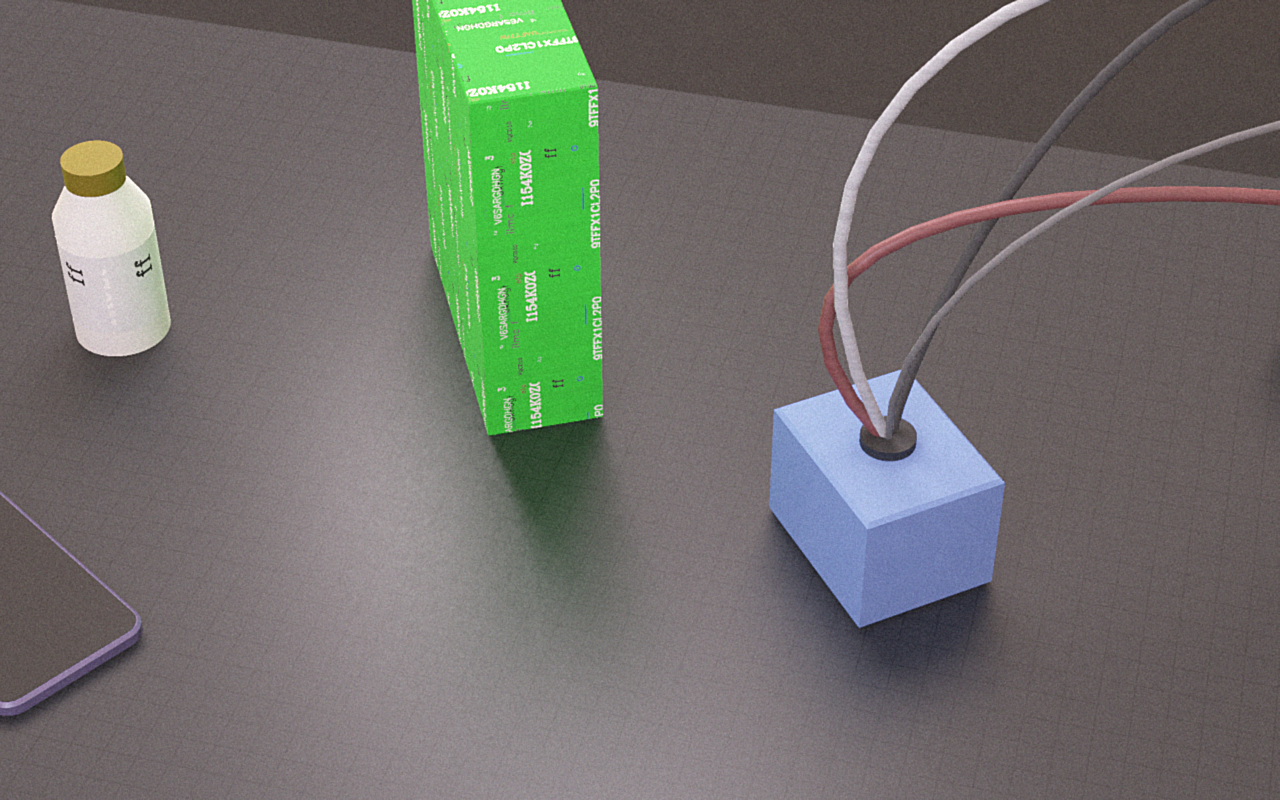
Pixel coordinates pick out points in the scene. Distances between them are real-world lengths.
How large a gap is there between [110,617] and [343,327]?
0.757ft

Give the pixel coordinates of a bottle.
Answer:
(109, 253)

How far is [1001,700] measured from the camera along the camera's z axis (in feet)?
3.29

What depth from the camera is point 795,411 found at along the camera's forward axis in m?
1.05

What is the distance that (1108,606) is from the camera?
41.15 inches

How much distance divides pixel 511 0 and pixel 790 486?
0.850ft

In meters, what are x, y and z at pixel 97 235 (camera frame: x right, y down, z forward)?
(-0.266, -0.081, 1.133)

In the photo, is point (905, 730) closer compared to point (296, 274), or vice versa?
point (905, 730)

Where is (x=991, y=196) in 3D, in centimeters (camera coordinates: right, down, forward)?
(19.5, -11.3, 128.5)

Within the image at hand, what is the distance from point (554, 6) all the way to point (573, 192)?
3.51 inches

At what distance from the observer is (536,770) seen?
97.3 cm

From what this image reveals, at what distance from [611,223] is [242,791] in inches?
16.76

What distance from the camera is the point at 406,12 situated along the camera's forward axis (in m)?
2.77

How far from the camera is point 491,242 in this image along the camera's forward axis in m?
1.06

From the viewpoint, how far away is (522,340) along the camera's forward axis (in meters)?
1.10

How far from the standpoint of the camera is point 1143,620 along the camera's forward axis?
1.04 meters

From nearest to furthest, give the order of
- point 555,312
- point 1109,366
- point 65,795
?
point 65,795 → point 555,312 → point 1109,366

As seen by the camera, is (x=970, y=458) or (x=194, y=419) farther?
(x=194, y=419)
